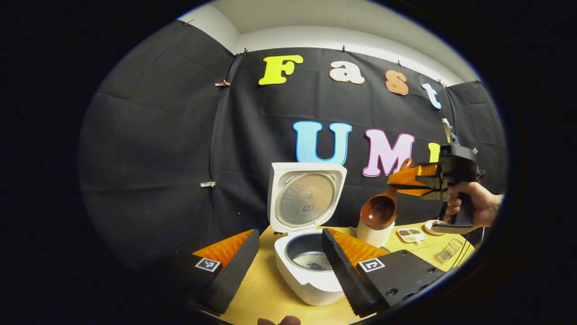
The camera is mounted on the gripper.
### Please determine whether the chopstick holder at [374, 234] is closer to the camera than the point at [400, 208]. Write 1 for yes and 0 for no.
1

